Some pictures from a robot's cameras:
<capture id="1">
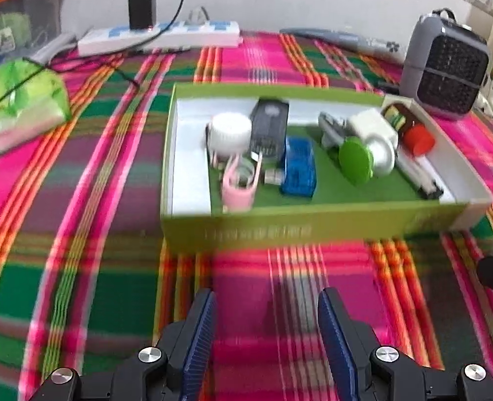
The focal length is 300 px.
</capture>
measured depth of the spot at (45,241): 6.5 inches
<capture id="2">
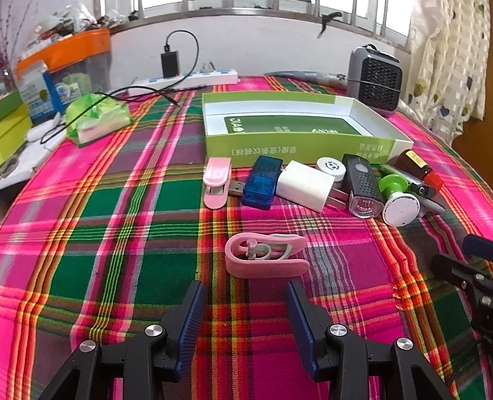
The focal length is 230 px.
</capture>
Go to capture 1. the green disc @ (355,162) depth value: 8.4 inches
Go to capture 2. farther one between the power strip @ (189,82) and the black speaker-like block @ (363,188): the power strip
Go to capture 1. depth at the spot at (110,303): 5.7 inches
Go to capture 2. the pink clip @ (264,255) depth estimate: 5.0 inches
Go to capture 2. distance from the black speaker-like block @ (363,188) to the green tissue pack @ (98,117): 12.7 inches
